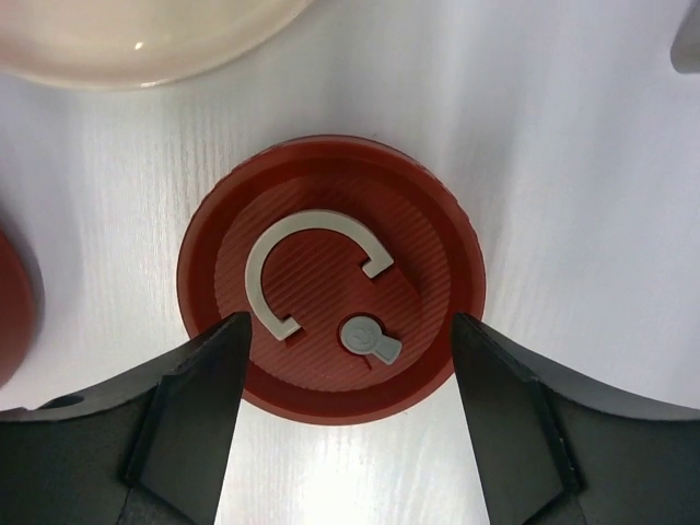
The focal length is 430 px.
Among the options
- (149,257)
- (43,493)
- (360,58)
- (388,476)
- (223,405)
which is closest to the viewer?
(43,493)

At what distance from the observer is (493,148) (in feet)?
0.513

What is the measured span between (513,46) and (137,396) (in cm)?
15.2

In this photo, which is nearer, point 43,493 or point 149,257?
point 43,493

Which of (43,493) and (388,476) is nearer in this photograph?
(43,493)

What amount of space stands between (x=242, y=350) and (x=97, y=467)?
0.257ft

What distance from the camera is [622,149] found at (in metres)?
0.157

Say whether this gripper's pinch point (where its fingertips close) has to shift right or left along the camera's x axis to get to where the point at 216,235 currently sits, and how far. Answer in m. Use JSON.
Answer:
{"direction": "left", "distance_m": 0.048}

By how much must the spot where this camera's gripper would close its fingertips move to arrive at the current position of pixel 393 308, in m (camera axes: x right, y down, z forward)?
(0.016, -0.004, 0.013)

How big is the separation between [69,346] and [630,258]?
9.43 inches

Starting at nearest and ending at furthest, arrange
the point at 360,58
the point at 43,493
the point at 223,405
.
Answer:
1. the point at 43,493
2. the point at 223,405
3. the point at 360,58

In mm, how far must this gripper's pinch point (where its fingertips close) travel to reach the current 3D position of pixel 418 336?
33

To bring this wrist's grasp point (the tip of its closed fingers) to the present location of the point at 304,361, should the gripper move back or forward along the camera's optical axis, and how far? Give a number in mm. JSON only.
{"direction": "forward", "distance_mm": 24}

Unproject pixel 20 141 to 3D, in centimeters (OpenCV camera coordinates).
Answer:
(-12.2, -4.6, 15.5)

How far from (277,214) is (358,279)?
0.037 metres

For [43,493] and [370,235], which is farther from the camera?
[370,235]

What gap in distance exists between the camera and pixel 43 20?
136mm

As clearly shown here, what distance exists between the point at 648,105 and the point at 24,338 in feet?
0.833

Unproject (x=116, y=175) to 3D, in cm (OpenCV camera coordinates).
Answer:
(-8.9, -3.4, 15.9)

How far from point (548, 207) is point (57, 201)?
0.620ft

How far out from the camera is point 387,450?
0.205m

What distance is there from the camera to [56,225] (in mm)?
166

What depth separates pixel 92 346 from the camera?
0.607 ft

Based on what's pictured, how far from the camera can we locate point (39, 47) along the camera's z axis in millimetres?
137

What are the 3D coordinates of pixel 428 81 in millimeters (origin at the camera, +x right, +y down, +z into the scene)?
(26, -65, 149)

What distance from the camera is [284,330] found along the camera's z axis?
166mm

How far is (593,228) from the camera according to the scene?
0.548 ft
